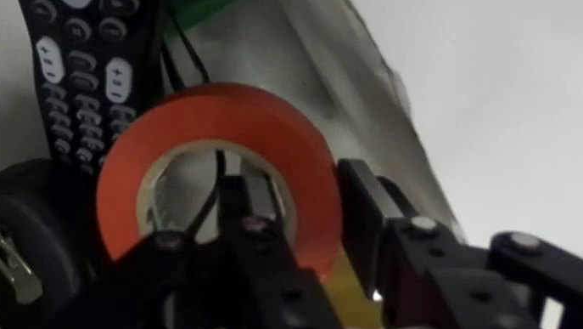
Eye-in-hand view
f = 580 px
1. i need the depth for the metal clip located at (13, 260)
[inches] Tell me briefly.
I'd say 8.4 inches.
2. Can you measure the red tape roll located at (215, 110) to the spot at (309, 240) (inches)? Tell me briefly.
About 1.7 inches, straight-line.
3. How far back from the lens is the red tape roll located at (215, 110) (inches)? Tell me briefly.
About 6.2 inches from the camera.
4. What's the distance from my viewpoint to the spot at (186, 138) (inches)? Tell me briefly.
It's 6.2 inches away.
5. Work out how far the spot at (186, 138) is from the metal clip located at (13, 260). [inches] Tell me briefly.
That's roughly 4.2 inches.
